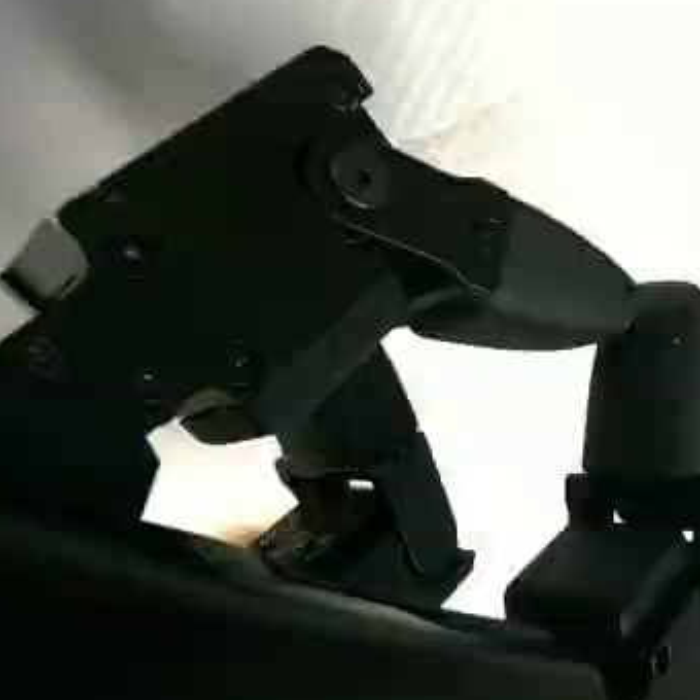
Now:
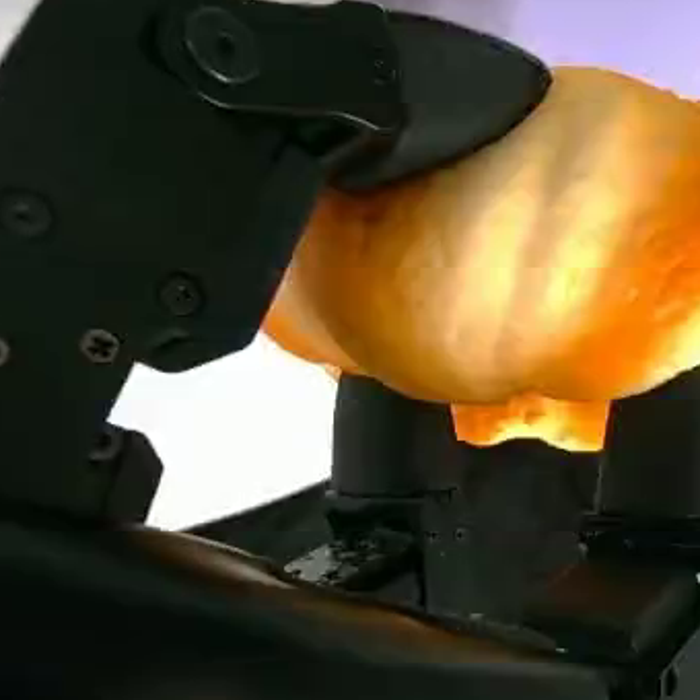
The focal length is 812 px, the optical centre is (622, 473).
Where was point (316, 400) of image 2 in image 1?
hidden
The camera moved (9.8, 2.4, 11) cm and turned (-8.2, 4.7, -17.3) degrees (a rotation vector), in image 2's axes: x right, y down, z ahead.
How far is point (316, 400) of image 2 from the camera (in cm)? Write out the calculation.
Match in image 1: hidden, so can't triangulate
Depth by eye ≈ 38.9 cm
